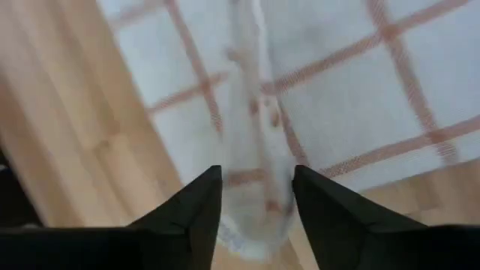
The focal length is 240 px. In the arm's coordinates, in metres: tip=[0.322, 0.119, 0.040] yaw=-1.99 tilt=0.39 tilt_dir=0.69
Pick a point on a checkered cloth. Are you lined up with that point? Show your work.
Checkered cloth: at (332, 82)
Spot straight below the gripper: (279, 156)
Gap right in the picture ~ 0.026 m
Gap up in the picture ~ 0.042 m
Picture right, in the arm's axes = (cos(yaw), sin(yaw)) = (cos(-1.99), sin(-1.99)) = (-0.407, -0.913)
Picture up, in the arm's axes = (-sin(yaw), cos(yaw)) = (0.913, -0.407)
Move = gap right * picture right + gap up * picture up = 0.026 * (-0.407, -0.913) + 0.042 * (0.913, -0.407) = (0.028, -0.041) m
Goal = tip + move = (0.322, 0.119) + (0.028, -0.041) = (0.350, 0.078) m
Distance to move = sqrt(0.028**2 + (-0.041)**2) = 0.050 m
Lined up (within 0.02 m)? 0.050 >= 0.02, so no
